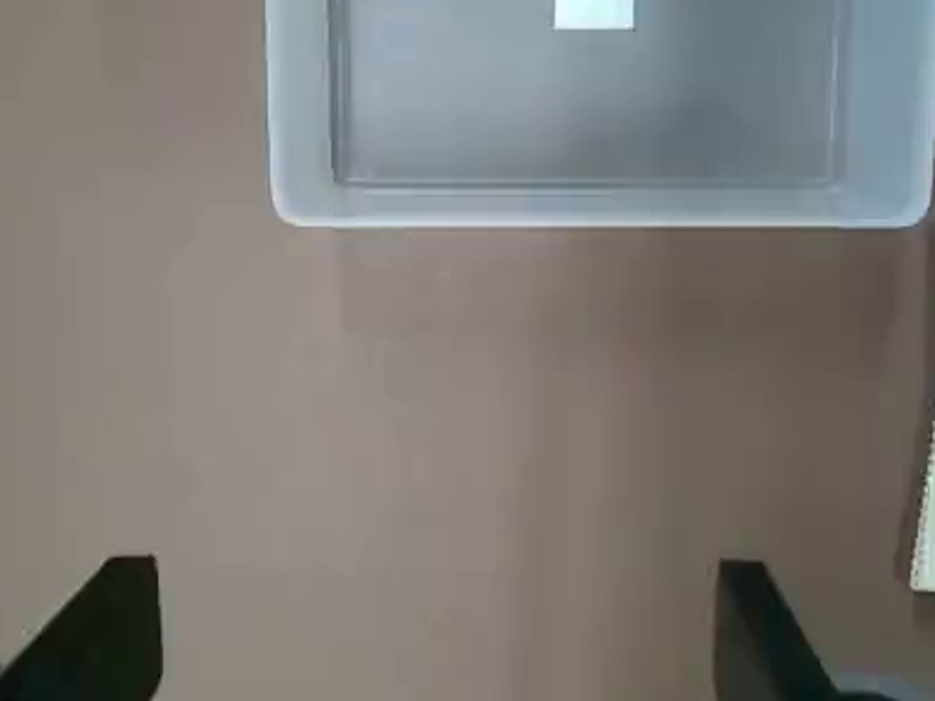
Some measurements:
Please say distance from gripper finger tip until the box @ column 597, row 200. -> Something like 14.9 inches.
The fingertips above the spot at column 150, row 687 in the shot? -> Yes.
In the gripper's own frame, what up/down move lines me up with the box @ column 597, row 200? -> Move 1.6 inches up.
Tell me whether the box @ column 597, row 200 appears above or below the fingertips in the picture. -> The box @ column 597, row 200 appears above the fingertips in the picture.
